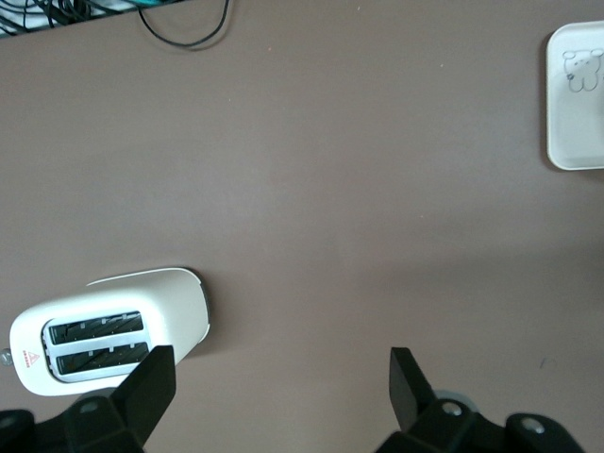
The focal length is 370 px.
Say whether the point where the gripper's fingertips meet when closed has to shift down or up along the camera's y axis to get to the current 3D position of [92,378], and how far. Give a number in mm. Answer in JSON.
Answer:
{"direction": "down", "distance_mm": 135}

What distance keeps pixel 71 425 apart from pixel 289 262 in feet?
1.680

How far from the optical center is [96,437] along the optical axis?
0.309 ft

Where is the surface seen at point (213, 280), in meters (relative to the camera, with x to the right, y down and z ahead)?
(-0.154, 0.085, 0.619)

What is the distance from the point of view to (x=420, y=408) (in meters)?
0.114

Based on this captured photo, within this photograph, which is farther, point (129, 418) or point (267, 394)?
point (267, 394)

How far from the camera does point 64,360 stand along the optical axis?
48.9cm

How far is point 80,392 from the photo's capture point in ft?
1.591

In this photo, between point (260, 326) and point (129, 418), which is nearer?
point (129, 418)

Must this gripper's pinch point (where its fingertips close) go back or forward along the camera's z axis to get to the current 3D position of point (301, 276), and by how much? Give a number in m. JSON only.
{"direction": "forward", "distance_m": 0.447}

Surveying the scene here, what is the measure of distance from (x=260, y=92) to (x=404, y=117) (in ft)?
0.773

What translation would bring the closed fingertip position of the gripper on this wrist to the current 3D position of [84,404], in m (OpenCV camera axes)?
(-0.055, -0.011, -0.058)

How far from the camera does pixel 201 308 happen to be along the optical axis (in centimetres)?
58.5

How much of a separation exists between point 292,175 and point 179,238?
218 millimetres

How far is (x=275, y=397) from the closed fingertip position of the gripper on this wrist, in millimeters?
516

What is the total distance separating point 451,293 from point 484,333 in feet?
0.284

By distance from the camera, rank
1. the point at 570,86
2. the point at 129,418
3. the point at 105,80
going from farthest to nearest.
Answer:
the point at 105,80 > the point at 570,86 > the point at 129,418

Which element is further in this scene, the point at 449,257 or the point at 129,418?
the point at 449,257

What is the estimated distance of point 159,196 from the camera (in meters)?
0.615

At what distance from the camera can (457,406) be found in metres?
0.108

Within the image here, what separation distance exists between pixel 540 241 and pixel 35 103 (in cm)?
87.1

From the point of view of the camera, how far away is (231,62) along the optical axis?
0.595 m

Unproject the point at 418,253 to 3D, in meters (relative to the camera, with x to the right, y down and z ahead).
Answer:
(0.186, 0.037, 0.598)

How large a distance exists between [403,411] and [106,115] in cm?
66.0

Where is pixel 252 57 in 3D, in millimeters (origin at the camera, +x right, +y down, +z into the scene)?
(-85, -282, 592)

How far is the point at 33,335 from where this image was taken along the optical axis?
0.470m

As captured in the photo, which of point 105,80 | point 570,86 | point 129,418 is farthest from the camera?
point 105,80
